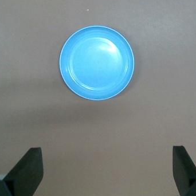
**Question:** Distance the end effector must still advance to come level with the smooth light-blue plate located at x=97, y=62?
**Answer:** About 44.2 centimetres, forward only.

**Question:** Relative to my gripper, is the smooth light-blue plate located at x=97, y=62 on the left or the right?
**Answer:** The answer is left.

